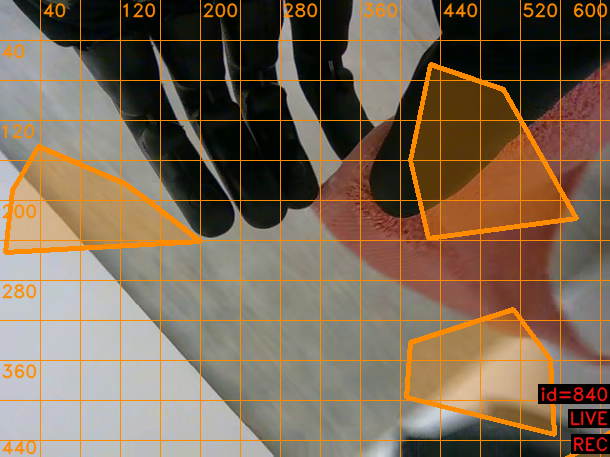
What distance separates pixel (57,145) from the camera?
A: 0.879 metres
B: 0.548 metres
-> B
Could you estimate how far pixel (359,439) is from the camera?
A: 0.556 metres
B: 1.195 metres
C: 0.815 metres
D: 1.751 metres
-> A
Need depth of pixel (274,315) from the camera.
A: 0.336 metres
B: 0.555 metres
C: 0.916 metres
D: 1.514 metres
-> B
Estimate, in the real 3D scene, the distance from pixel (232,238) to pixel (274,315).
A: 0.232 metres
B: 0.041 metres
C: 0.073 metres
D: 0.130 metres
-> D
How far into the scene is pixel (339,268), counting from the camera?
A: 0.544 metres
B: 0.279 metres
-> A
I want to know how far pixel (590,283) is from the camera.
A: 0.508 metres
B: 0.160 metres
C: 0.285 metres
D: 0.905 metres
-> A
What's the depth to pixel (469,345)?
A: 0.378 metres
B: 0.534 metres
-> B
